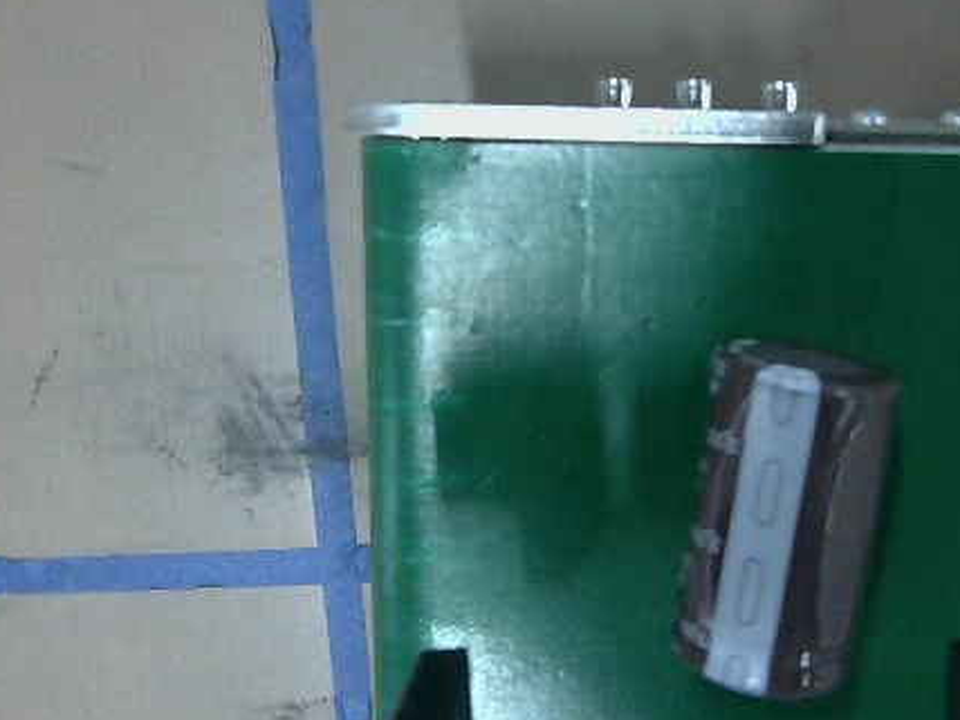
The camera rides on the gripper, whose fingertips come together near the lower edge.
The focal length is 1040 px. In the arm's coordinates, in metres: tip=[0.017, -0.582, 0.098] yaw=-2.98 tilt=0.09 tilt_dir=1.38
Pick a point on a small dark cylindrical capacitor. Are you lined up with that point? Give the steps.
Small dark cylindrical capacitor: at (799, 438)
Spot straight below the gripper: (696, 607)
Offset right in the picture ≈ 0.017 m
Offset up in the picture ≈ 0.033 m
Picture right, in the arm's axes = (cos(yaw), sin(yaw)) = (cos(-2.98), sin(-2.98)) = (-0.987, -0.161)
Picture up, in the arm's axes = (-sin(yaw), cos(yaw)) = (0.161, -0.987)
Move = offset right * picture right + offset up * picture up = 0.017 * (-0.987, -0.161) + 0.033 * (0.161, -0.987) = (-0.011, -0.035) m
Goal = tip + move = (0.017, -0.582) + (-0.011, -0.035) = (0.006, -0.617) m
Distance to move = sqrt((-0.011)^2 + (-0.035)^2) = 0.037 m
Lined up (within 0.02 m)? 0.037 >= 0.02, so no
